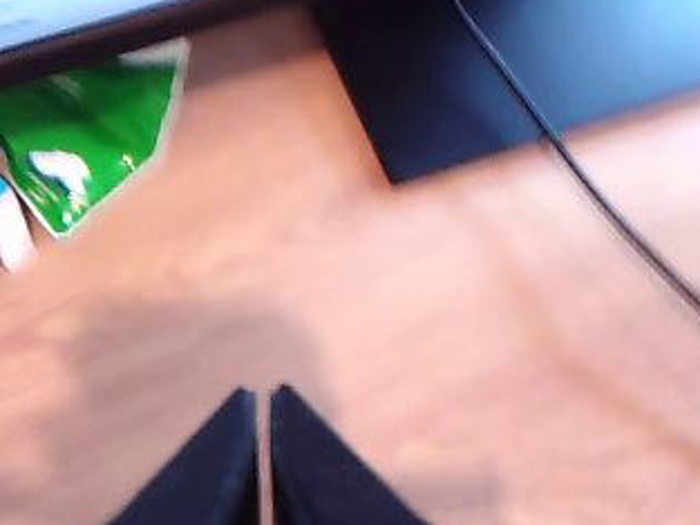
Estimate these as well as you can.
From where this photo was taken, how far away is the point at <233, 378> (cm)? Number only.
43.5
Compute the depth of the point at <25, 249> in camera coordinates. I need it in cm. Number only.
45.2
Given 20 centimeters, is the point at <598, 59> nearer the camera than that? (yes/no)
no
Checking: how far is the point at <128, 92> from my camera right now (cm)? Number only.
47.3
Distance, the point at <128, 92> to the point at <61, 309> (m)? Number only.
0.109
